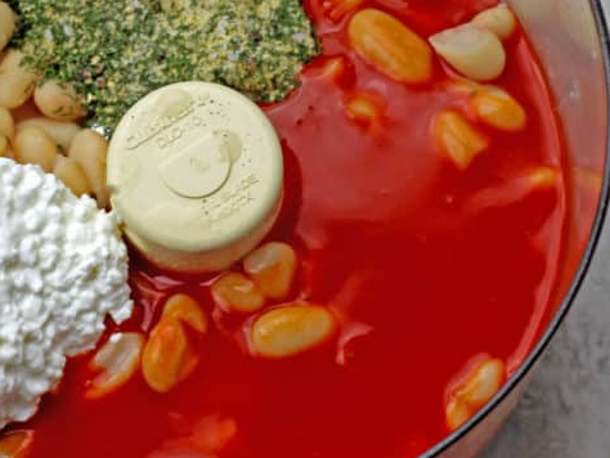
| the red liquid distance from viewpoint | 56.1 cm |
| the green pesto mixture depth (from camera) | 58.0 cm |
